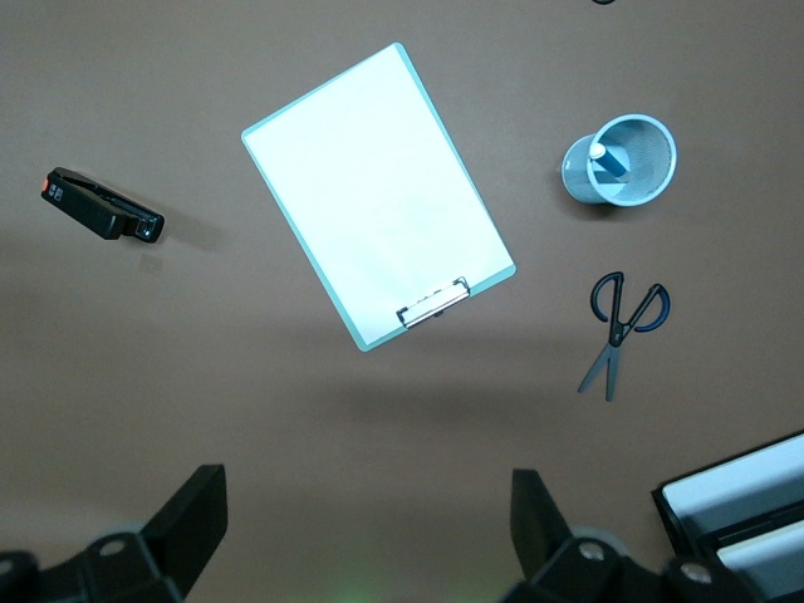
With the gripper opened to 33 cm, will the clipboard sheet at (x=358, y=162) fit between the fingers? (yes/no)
yes

